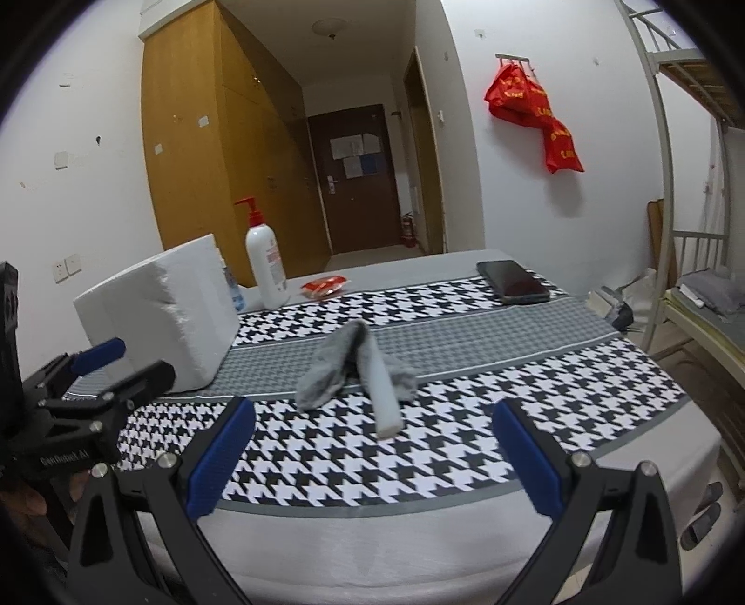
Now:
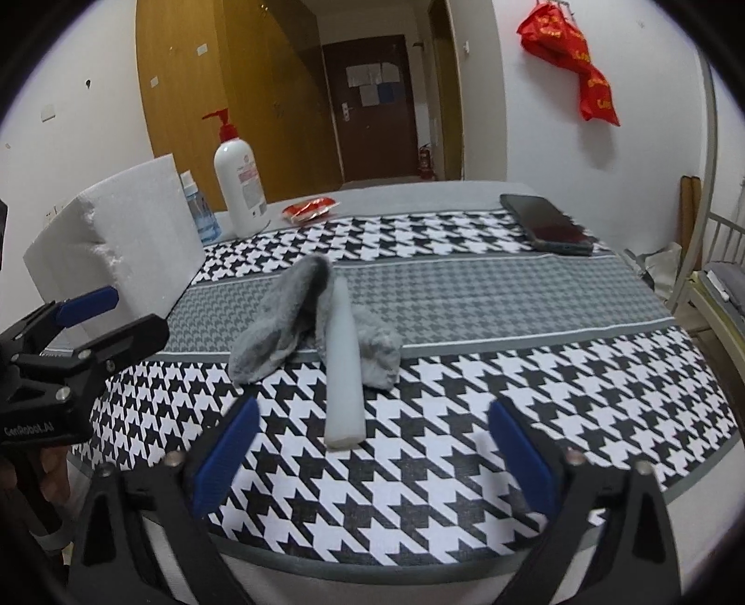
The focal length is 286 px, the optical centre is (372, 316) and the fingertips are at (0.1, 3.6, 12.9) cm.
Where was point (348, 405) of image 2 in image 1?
[389, 411]
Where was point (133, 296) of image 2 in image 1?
[195, 349]
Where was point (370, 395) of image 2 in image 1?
[400, 406]
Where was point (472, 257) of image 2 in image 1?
[457, 316]
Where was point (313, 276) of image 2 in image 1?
[356, 334]
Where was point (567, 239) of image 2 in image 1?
[529, 291]
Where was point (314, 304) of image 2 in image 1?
[355, 353]
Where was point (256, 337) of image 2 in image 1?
[318, 376]
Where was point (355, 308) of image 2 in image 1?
[383, 355]
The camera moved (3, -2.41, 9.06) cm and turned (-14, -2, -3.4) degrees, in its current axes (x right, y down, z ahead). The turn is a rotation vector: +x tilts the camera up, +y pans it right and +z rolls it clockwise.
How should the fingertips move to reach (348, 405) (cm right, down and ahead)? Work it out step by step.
Same point in image 1: (389, 411)
Lens distortion: small
Corrected for the turn = (389, 411) rotated by (14, 2, 3.4) degrees = (395, 339)
Disparity in y = 339 - 405 = -66 px
Pixels from centre = 339 - 316 = 23 px
Depth = (focal length * move down - pixels from centre * move ahead) / disparity = (286 * (-2.41) - 23 * 9.06) / (-66) = (-689.26 - 208.38) / (-66) = -897.64 / (-66) = 13.6 cm
Right of the camera ~ -1.2 cm
Down from the camera ~ 4.4 cm
From the fingertips = (right, down, depth) - fingertips = (-1.2, 4.4, 13.6) - (0.1, 3.6, 12.9) = (-1.3, 0.8, 0.7) cm
Would the fingertips close on that exact spot? yes
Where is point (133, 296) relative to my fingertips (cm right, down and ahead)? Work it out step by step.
Same point in image 1: (195, 349)
Lens distortion: too large to triangulate
Estimated depth ~ 19.4 cm
Right of the camera ~ -22.1 cm
Down from the camera ~ -1.9 cm
From the fingertips = (right, down, depth) - fingertips = (-22.1, -1.9, 19.4) - (0.1, 3.6, 12.9) = (-22.2, -5.5, 6.5) cm
Would the fingertips close on that exact spot? no
